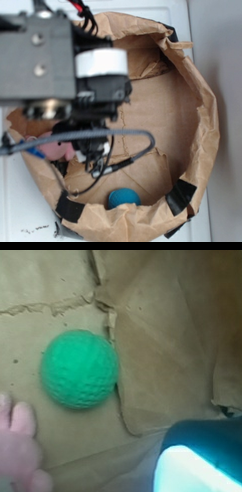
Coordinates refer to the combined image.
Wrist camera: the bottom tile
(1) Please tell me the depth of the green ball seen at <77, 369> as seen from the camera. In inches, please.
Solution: roughly 6.2 inches
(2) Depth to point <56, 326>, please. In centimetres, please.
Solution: roughly 18.8 centimetres
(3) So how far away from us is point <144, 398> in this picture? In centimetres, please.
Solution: roughly 19.9 centimetres
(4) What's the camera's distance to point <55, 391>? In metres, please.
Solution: roughly 0.162 metres
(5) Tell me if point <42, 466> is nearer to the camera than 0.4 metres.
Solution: yes
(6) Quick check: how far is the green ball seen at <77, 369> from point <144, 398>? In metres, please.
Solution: roughly 0.054 metres
